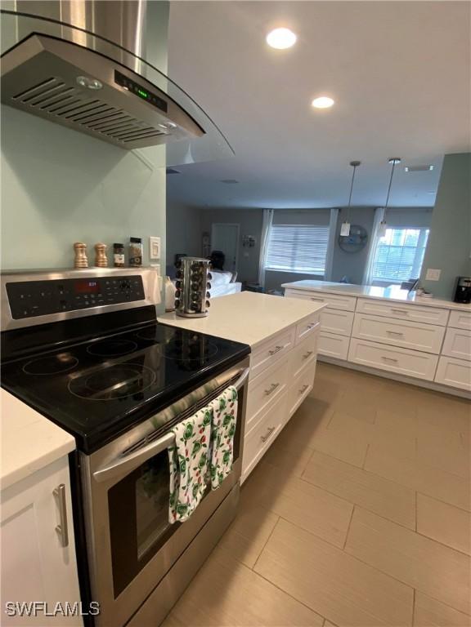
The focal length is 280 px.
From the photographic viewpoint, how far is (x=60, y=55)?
2.11 feet

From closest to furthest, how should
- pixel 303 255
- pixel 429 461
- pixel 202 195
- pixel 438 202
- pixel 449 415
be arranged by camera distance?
pixel 429 461
pixel 449 415
pixel 438 202
pixel 202 195
pixel 303 255

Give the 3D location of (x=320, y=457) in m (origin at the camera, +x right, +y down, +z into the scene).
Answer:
(0.55, 0.94, 1.86)

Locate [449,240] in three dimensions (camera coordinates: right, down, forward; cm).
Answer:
(221, -76, 294)

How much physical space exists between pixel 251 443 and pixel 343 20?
2030 mm

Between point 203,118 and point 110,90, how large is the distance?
0.42m

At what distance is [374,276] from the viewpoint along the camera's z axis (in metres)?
6.42

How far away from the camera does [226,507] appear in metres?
1.28

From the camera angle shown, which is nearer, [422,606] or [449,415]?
[422,606]

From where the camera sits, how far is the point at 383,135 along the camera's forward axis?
2.46 m

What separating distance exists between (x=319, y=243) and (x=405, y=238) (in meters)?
1.84

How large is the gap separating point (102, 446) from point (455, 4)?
206cm

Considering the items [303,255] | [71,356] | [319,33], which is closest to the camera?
[71,356]

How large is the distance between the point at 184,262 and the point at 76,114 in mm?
710

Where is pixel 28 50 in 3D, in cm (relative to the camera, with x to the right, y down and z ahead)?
(-47, -60, 65)

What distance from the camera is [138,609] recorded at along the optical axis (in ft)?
2.79

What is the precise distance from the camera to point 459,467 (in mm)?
1853

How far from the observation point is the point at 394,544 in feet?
4.38

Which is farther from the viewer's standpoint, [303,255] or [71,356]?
[303,255]

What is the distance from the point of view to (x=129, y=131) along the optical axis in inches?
42.5

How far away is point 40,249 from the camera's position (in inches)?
41.1

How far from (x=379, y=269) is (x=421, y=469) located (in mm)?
5370

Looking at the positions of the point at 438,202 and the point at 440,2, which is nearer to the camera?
the point at 440,2
